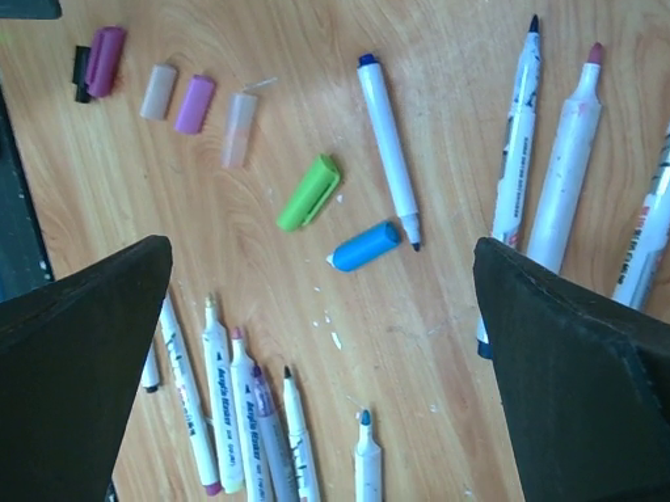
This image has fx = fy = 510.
The gap between the jaw tips and the white marker seen at (388, 151) is about 8.1 cm.
